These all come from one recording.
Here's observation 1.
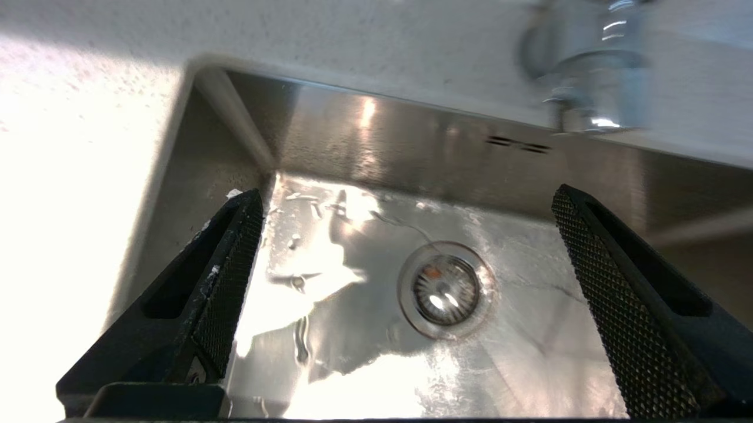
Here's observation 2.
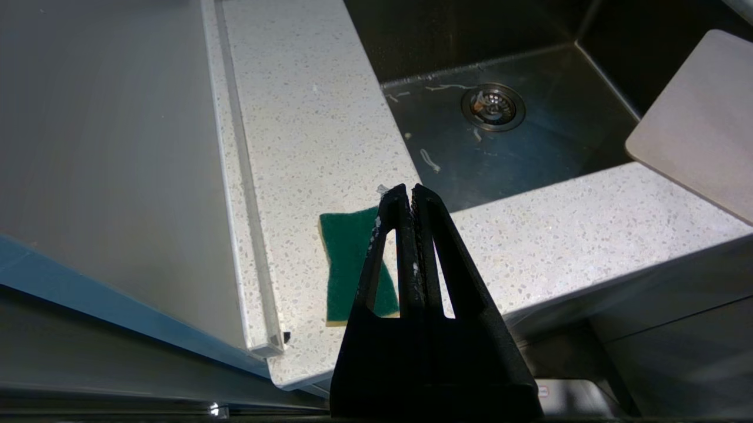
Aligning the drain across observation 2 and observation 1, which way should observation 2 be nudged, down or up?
down

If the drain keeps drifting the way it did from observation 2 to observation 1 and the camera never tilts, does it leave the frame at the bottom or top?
bottom

